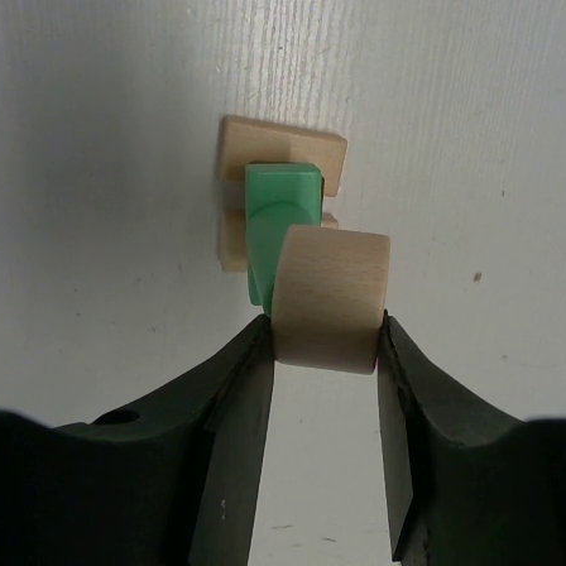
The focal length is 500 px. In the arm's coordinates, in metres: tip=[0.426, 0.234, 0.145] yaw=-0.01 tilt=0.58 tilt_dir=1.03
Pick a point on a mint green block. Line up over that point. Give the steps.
Mint green block: at (284, 192)
Going straight down, the gripper lands at: (326, 325)
Error right in the picture ≈ 0.002 m
Error up in the picture ≈ 0.024 m
Picture right, in the arm's axes = (cos(yaw), sin(yaw)) = (cos(-0.01), sin(-0.01)) = (1.000, -0.010)
Picture up, in the arm's axes = (-sin(yaw), cos(yaw)) = (0.010, 1.000)
Move = error right * picture right + error up * picture up = 0.002 * (1.000, -0.010) + 0.024 * (0.010, 1.000) = (0.002, 0.024) m
Goal = tip + move = (0.426, 0.234) + (0.002, 0.024) = (0.428, 0.258) m
Length of the move = sqrt(0.002^2 + 0.024^2) = 0.024 m
Lined up before moving (within 0.02 m)? 0.024 >= 0.02, so no
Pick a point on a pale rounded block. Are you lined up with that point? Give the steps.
Pale rounded block: at (329, 300)
Going straight down, the gripper lands at: (326, 325)
Error right in the picture ≈ -0.002 m
Error up in the picture ≈ 0.014 m
Picture right, in the arm's axes = (cos(yaw), sin(yaw)) = (cos(-0.01), sin(-0.01)) = (1.000, -0.010)
Picture up, in the arm's axes = (-sin(yaw), cos(yaw)) = (0.010, 1.000)
Move = error right * picture right + error up * picture up = -0.002 * (1.000, -0.010) + 0.014 * (0.010, 1.000) = (-0.002, 0.014) m
Goal = tip + move = (0.426, 0.234) + (-0.002, 0.014) = (0.424, 0.248) m
Length of the move = sqrt((-0.002)^2 + 0.014^2) = 0.014 m
Lined up (within 0.02 m)? 0.014 < 0.02, so yes
